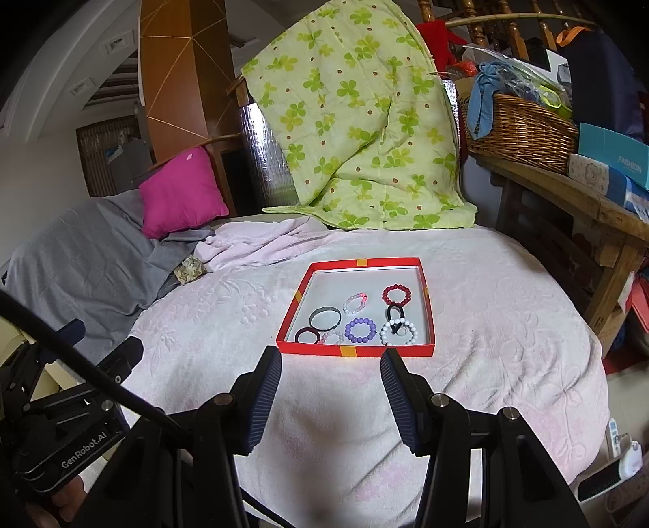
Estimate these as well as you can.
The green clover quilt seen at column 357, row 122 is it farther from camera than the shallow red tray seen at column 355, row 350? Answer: Yes
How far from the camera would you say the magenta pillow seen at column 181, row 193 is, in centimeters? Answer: About 83.1 centimeters
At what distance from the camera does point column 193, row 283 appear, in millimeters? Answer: About 742 millimeters
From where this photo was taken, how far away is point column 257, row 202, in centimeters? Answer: About 123.2 centimeters
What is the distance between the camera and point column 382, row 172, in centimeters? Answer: About 91.1 centimeters
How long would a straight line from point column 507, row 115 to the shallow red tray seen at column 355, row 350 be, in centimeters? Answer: About 78.8 centimeters
